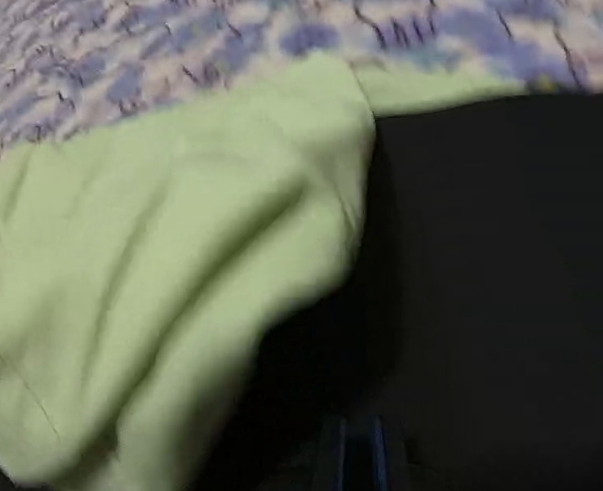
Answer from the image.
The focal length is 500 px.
From the viewpoint of this photo, the surface at (543, 20) is 27.5 cm away.
Out of the surface at (175, 310) and the surface at (12, 77), closest to the camera is the surface at (175, 310).
The surface at (572, 307) lies at roughly 14.6 cm from the camera.
A straight line from the surface at (572, 307) to the surface at (12, 77) would be 62.7 cm long.
The 3D distance between the surface at (543, 20) and the surface at (330, 142) comes to 20.5 cm.
The z-distance from the camera to the surface at (418, 280) is 17.0 cm.
Measured from the camera, the surface at (133, 104) is 35.9 cm away.
